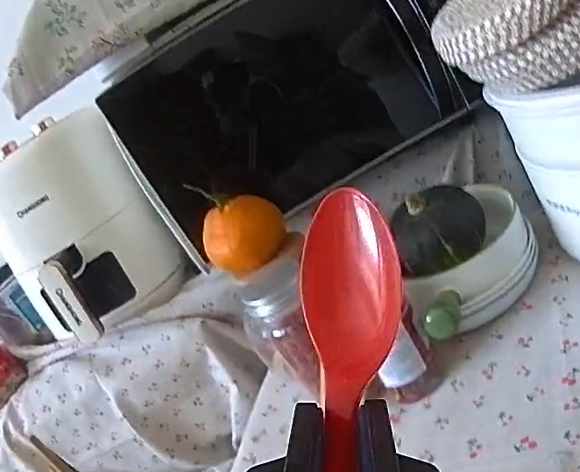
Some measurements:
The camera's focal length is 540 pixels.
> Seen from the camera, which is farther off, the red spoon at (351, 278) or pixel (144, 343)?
pixel (144, 343)
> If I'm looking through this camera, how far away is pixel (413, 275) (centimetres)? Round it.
47
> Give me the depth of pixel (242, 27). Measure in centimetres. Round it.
57
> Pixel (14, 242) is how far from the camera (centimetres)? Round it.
67
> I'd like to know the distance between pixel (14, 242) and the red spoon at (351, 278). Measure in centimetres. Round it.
67
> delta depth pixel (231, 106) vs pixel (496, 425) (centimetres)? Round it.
23
